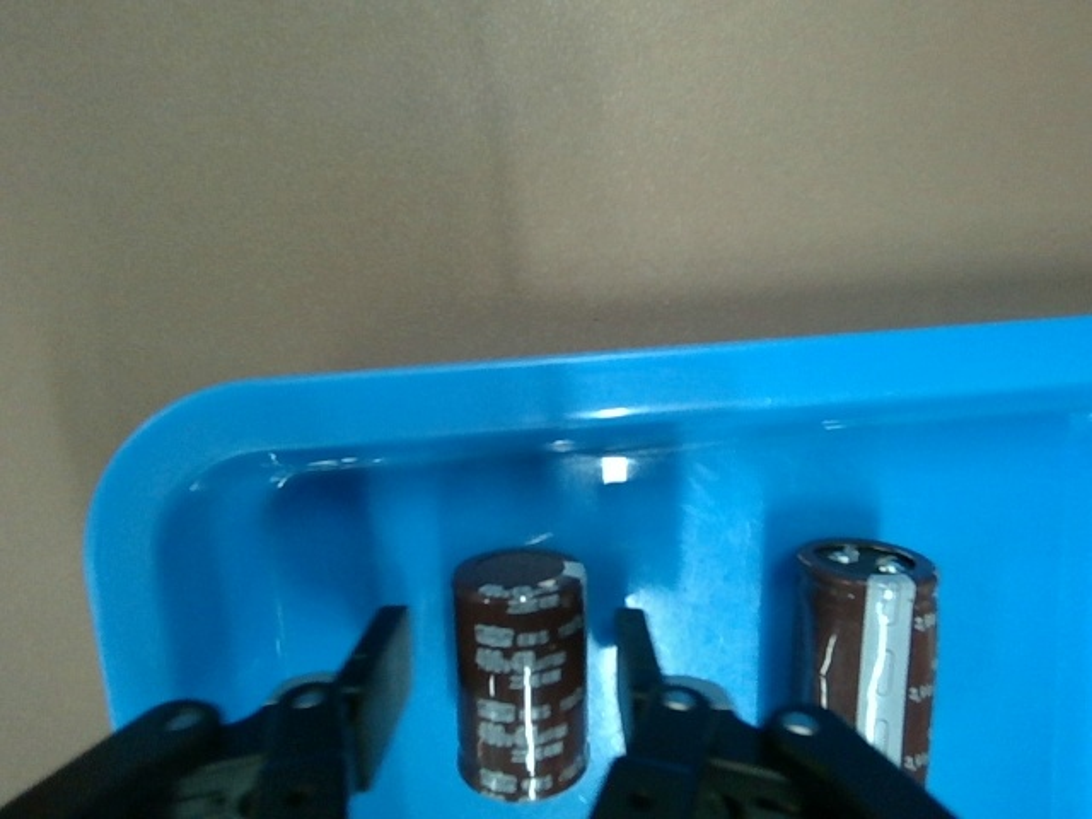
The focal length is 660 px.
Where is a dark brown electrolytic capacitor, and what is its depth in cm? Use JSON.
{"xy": [521, 635], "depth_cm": 13.1}
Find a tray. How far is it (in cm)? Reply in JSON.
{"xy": [278, 507], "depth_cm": 15.3}
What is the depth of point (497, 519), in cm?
15.7
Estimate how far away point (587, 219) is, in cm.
15.2
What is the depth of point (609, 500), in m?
0.16
